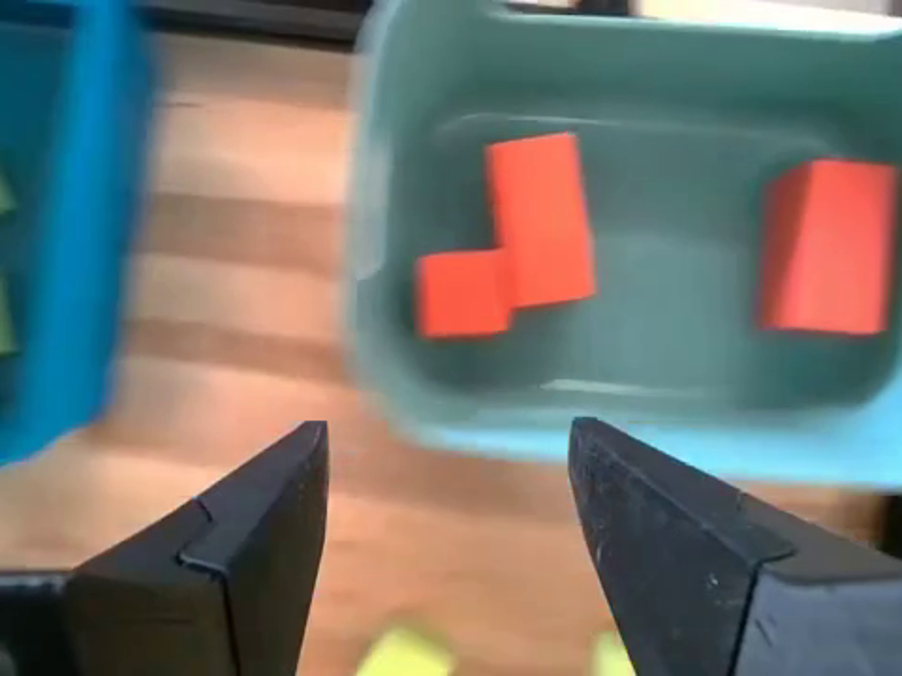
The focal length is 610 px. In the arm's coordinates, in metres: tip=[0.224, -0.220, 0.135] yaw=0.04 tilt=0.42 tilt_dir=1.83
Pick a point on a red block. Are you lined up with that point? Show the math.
Red block: pixel (465, 310)
Spot straight below the gripper: (457, 402)
Error right in the image ~ 0.002 m
Error up in the image ~ 0.034 m
Image right, in the arm's axes = (cos(yaw), sin(yaw)) = (cos(0.04), sin(0.04)) = (0.999, 0.040)
Image up, in the arm's axes = (-sin(yaw), cos(yaw)) = (-0.040, 0.999)
Move = error right * image right + error up * image up = 0.002 * (0.999, 0.040) + 0.034 * (-0.040, 0.999) = (0.001, 0.034) m
Goal = tip + move = (0.224, -0.220) + (0.001, 0.034) = (0.225, -0.186) m
Length of the move = sqrt(0.001**2 + 0.034**2) = 0.034 m
Lined up (within 0.02 m)? 0.034 >= 0.02, so no
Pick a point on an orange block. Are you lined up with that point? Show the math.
Orange block: pixel (831, 199)
Spot straight below the gripper: (457, 402)
Error right in the image ~ 0.138 m
Error up in the image ~ 0.076 m
Image right, in the arm's axes = (cos(yaw), sin(yaw)) = (cos(0.04), sin(0.04)) = (0.999, 0.040)
Image up, in the arm's axes = (-sin(yaw), cos(yaw)) = (-0.040, 0.999)
Move = error right * image right + error up * image up = 0.138 * (0.999, 0.040) + 0.076 * (-0.040, 0.999) = (0.135, 0.081) m
Goal = tip + move = (0.224, -0.220) + (0.135, 0.081) = (0.359, -0.139) m
Length of the move = sqrt(0.135**2 + 0.081**2) = 0.157 m
Lined up (within 0.02 m)? 0.157 >= 0.02, so no
